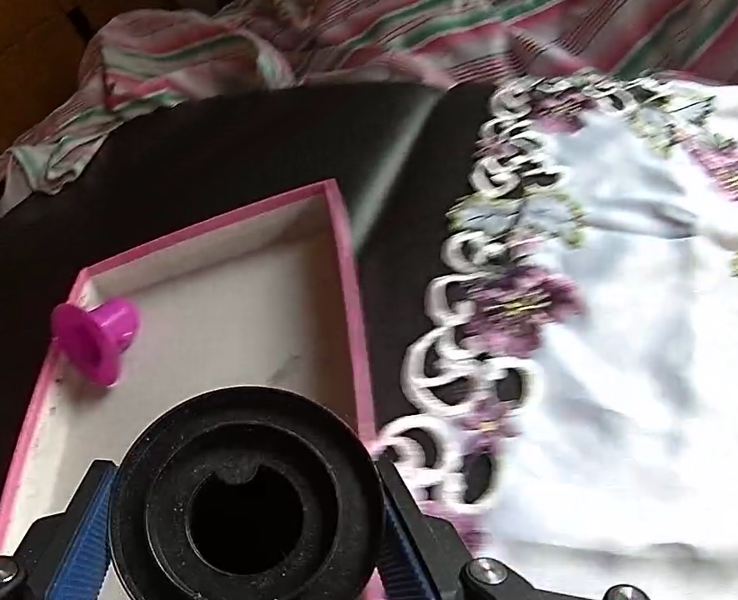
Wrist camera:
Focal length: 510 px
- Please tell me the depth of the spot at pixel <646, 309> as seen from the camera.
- 23.1 cm.
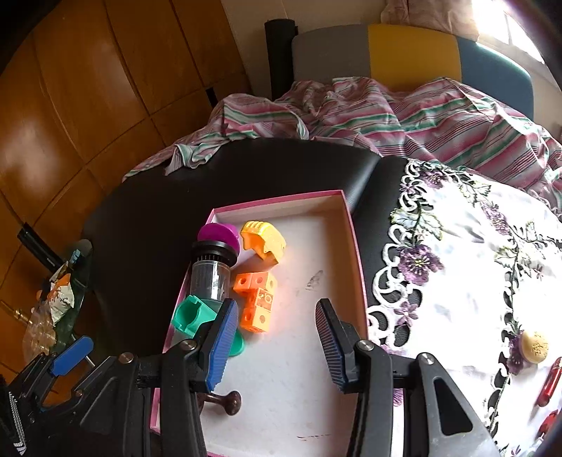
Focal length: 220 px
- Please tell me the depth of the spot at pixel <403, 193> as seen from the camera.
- 27.8 cm.
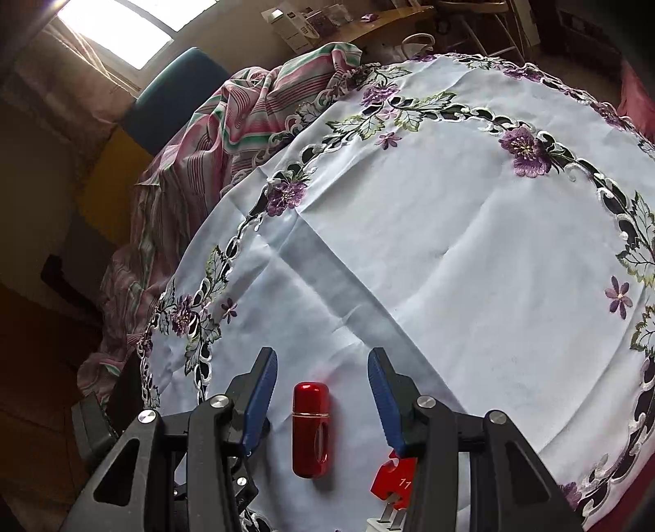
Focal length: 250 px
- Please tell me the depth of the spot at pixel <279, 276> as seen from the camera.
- 25.1 cm.
